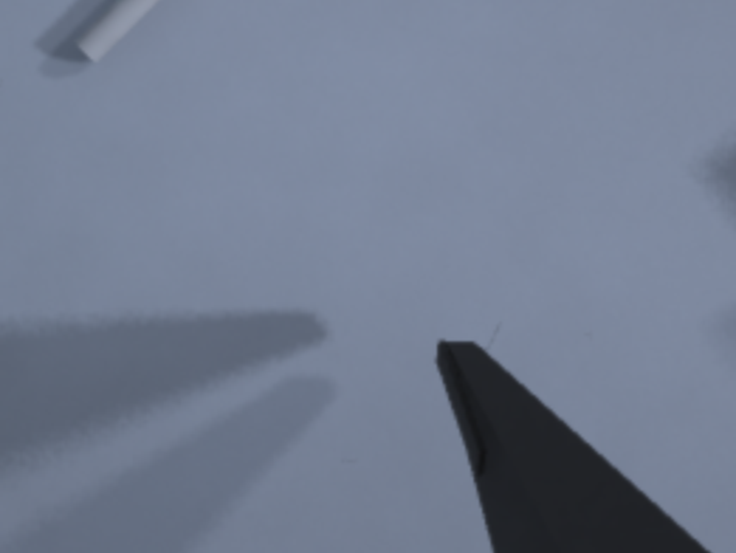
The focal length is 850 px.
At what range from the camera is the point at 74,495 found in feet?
0.466

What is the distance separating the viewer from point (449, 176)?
13.7 cm

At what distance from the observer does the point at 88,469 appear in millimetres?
142

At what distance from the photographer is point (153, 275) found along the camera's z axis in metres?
0.138

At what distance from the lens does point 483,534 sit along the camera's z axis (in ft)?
0.468

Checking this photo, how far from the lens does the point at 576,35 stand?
0.135 m
